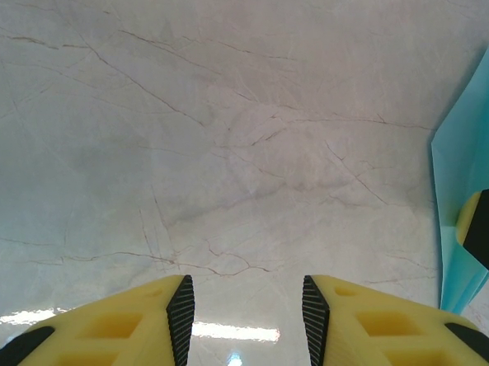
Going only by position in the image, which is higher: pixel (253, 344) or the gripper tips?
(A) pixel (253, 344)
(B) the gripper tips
B
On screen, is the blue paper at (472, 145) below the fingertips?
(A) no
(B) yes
A
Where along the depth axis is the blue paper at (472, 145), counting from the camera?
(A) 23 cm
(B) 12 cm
A
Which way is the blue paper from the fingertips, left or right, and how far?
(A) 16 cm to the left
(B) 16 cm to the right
B
